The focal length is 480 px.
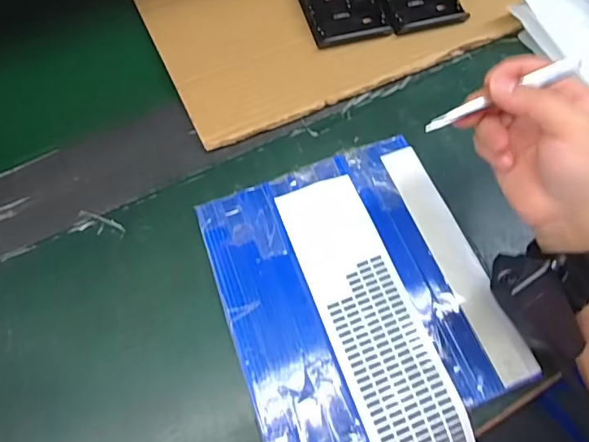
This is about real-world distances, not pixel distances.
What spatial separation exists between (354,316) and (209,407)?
116mm

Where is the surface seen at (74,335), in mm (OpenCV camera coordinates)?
(-158, 80, 361)

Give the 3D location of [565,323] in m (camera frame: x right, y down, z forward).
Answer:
(0.164, 0.060, 0.303)

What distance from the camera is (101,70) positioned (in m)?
0.50

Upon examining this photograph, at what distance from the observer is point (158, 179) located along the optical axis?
1.340 ft

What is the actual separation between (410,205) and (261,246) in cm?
12.6

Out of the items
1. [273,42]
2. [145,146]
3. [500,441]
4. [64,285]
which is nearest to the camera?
[64,285]

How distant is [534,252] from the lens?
0.33 meters

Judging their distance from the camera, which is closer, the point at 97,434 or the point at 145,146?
the point at 97,434

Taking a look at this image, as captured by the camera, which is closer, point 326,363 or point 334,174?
point 326,363

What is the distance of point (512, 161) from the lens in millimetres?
307

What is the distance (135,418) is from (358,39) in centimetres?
37.2

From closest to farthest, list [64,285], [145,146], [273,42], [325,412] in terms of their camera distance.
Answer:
1. [325,412]
2. [64,285]
3. [145,146]
4. [273,42]

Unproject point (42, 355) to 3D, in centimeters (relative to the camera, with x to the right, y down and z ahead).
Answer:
(-17.7, 9.1, 35.5)

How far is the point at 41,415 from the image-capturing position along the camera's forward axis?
1.122 feet

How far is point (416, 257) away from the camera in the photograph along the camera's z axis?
37.8 cm

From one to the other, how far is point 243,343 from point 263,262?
0.06 m

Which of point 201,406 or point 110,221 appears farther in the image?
point 110,221

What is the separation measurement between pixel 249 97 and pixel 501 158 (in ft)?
0.73

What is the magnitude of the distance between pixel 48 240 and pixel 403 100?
0.33m

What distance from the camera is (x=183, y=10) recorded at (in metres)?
0.48

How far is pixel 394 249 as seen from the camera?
0.38 m

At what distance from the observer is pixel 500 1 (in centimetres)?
46.7
